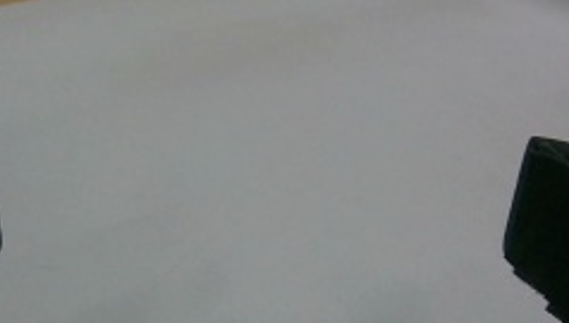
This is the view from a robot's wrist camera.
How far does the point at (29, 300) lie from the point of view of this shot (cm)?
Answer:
19.2
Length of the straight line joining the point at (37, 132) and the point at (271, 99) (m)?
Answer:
0.133
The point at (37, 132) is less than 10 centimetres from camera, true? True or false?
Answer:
false
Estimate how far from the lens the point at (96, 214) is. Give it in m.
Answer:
0.227
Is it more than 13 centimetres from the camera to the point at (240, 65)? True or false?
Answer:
true
